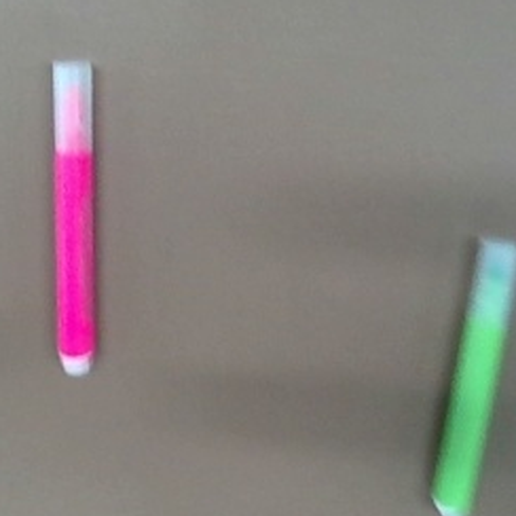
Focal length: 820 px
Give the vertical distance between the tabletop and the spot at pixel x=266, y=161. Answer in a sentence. It's 0.0 cm up.
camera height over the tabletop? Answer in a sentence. It's 34.7 cm up.
